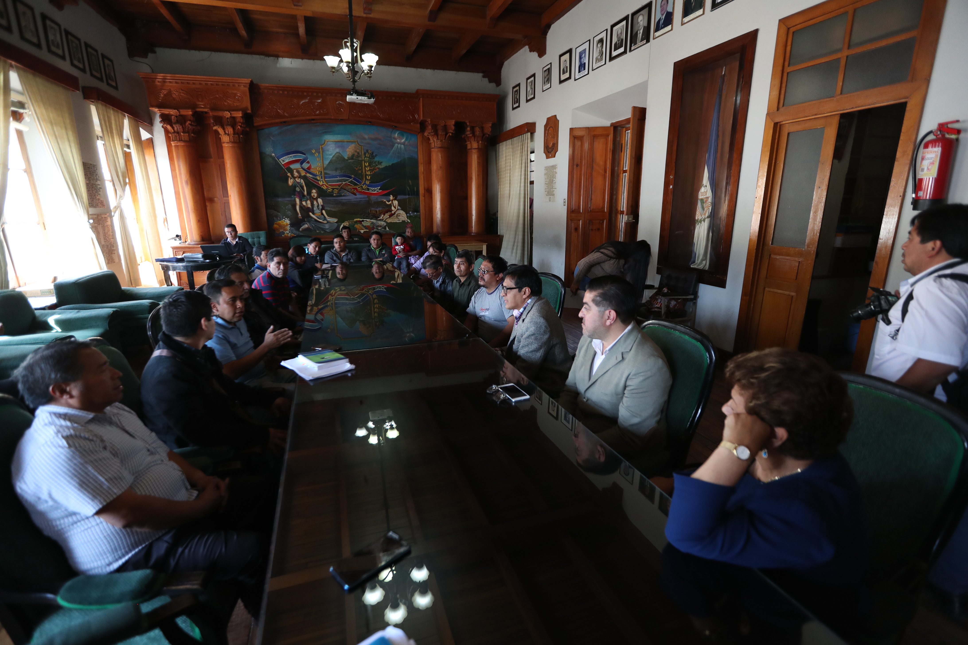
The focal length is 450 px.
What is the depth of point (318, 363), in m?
1.952
